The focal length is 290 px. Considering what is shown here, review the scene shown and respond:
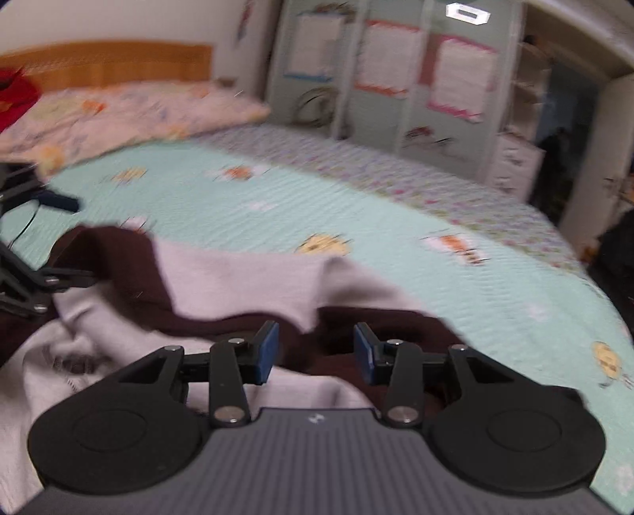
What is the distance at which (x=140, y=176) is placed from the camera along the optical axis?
0.66 meters

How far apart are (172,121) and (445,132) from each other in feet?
6.12

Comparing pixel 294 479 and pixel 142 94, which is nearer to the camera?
pixel 294 479

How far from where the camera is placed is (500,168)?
1.86 meters

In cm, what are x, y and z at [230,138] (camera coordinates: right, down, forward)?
(-38.0, -52.7, 118.3)

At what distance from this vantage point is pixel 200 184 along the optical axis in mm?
663

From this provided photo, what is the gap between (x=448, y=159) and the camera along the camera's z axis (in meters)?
2.02

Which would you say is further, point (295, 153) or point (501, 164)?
point (501, 164)

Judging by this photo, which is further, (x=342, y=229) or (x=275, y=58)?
(x=275, y=58)

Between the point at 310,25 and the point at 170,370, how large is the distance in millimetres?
2710

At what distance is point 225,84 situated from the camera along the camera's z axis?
2.00m

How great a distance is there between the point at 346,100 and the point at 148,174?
6.324 feet

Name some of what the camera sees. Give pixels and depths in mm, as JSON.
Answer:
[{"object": "wooden headboard", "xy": [106, 65], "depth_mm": 943}]

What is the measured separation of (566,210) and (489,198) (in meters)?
2.31

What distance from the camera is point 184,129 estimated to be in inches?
42.86

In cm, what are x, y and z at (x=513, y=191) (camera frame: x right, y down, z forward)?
(153.0, -51.4, 188.2)

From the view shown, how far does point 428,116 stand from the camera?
194.7 centimetres

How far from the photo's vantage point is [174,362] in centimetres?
7.7
